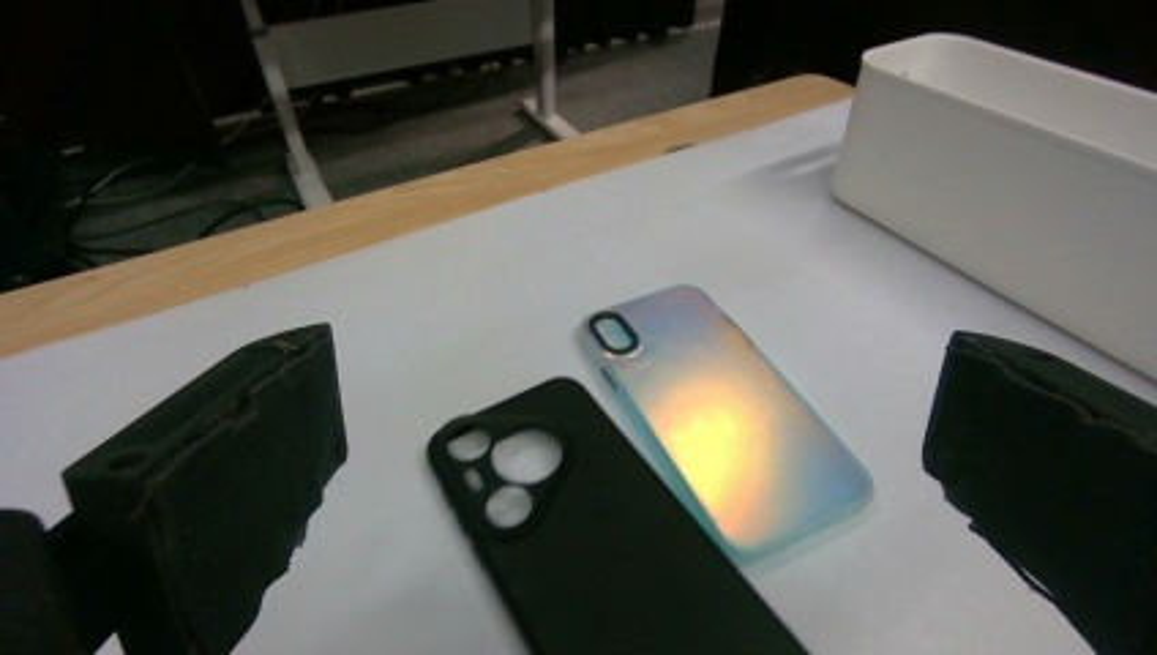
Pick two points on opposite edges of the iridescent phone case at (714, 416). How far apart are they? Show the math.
Real size: about 14.5 cm
Edges: (620, 306), (811, 530)
Size in pixels = sqrt((811 - 620)^2 + (530 - 306)^2) = 294 px
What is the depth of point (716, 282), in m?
0.348
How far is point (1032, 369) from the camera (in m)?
0.071
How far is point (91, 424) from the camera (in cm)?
26.5
